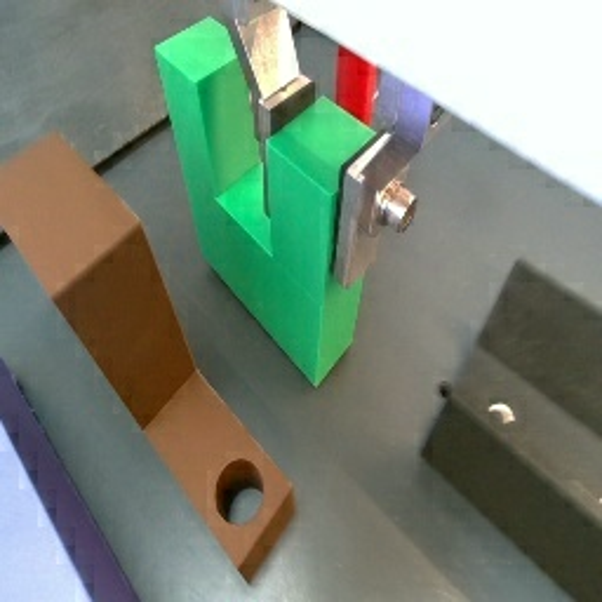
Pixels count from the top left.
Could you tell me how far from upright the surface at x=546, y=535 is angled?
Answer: 0°
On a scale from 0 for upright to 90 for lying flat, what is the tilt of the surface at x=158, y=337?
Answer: 1°
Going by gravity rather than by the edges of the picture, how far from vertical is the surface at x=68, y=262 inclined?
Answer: 89°
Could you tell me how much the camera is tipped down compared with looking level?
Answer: 52°
